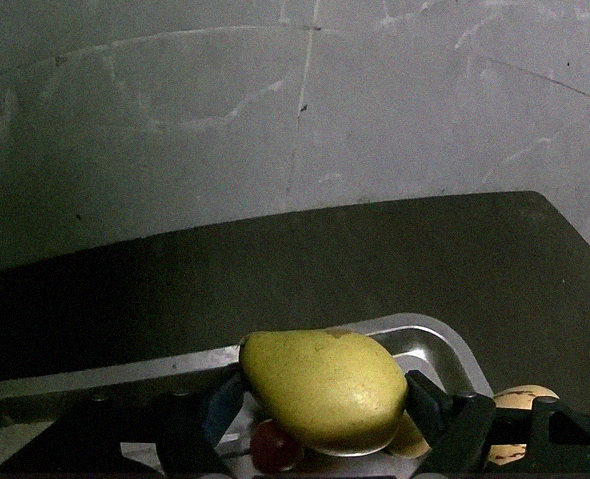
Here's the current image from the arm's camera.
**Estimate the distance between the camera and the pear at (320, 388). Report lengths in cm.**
12.3 cm.

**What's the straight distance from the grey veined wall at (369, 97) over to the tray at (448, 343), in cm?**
18.1 cm.

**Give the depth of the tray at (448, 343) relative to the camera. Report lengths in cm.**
20.8 cm.

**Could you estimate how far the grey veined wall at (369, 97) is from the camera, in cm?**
26.5 cm.

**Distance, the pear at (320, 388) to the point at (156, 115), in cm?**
18.9 cm.

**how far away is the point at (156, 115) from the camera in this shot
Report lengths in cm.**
22.0 cm.

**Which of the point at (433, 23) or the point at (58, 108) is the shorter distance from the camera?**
The point at (58, 108).

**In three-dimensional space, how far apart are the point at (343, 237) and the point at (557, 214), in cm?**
29.8 cm.

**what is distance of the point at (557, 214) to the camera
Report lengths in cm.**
38.1 cm.

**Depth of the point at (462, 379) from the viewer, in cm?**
19.4 cm.

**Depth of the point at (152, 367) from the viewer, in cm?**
17.9 cm.

